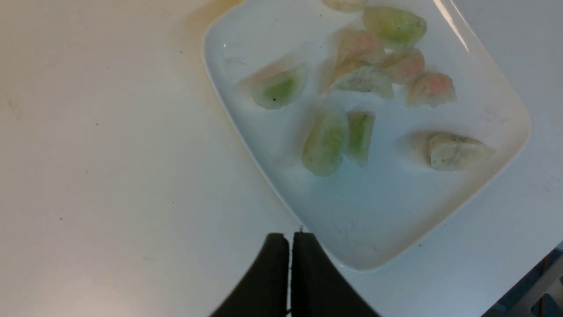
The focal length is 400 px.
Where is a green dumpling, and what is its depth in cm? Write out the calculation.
Location: (399, 27)
Edge pixels: (363, 21), (423, 35)
Apparent span = √((423 − 363)² + (35 − 21)²) = 62 px
Physical span ≈ 5.2 cm
Depth = focal length × physical span / apparent span = 400 × 5.2 / 62 = 33.5 cm
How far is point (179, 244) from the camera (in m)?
0.288
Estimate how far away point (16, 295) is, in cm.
26.0
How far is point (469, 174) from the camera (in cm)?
35.4
